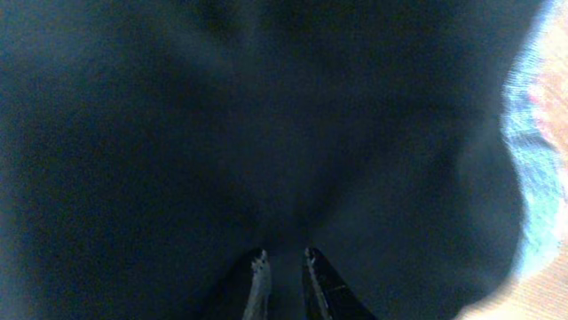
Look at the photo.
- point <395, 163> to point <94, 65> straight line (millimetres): 141
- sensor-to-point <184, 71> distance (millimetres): 111
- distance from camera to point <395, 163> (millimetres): 154
